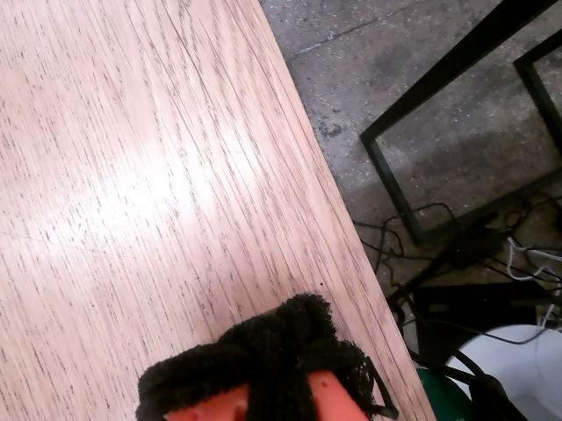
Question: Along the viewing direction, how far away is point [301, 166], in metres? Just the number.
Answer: 0.087

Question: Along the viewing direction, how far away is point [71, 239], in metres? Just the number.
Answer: 0.090

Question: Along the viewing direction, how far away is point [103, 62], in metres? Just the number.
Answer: 0.083

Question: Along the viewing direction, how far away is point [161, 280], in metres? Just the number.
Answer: 0.092

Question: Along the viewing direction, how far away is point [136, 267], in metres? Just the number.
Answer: 0.091

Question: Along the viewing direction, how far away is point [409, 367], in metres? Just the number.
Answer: 0.095

